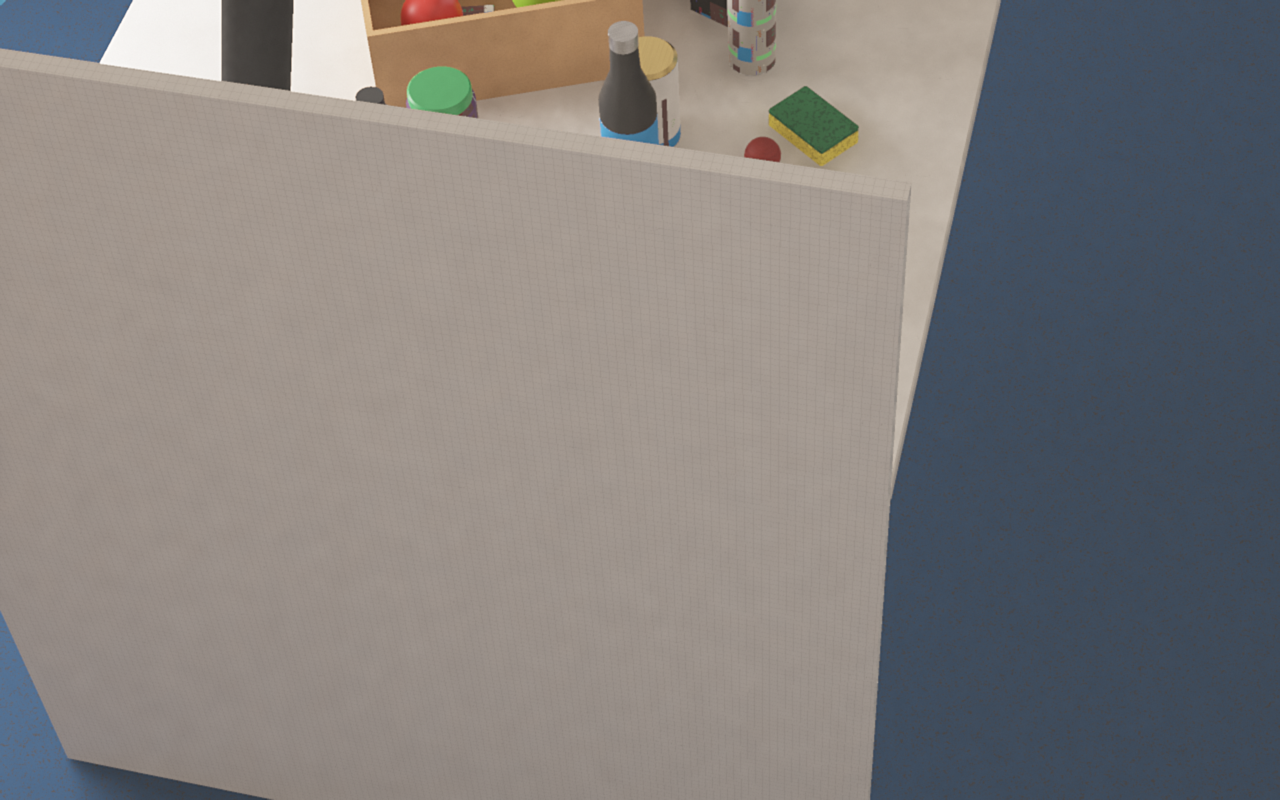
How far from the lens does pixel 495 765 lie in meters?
2.75

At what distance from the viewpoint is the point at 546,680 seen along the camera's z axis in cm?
257.4

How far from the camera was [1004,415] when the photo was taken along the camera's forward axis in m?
3.28

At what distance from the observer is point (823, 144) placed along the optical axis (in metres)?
2.58

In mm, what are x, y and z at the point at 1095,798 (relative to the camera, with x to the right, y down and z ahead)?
(551, 482, 2918)

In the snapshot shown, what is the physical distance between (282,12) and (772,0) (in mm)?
627

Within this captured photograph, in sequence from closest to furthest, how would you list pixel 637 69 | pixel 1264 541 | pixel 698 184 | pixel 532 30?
pixel 698 184
pixel 637 69
pixel 532 30
pixel 1264 541

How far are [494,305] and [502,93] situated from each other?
0.65 metres

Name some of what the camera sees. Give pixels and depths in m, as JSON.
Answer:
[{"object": "sponge", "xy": [813, 125], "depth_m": 2.600}]

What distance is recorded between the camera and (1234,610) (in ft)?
10.09

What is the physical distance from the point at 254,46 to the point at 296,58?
517 mm

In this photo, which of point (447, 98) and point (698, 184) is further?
point (447, 98)

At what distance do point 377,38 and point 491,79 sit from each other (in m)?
0.14

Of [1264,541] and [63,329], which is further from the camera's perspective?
[1264,541]

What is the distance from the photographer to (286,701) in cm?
275.4

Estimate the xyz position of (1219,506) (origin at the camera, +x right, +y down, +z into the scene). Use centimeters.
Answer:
(76.3, 14.0, 317.5)

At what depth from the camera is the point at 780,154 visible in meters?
2.58

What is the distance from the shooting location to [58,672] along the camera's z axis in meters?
2.83
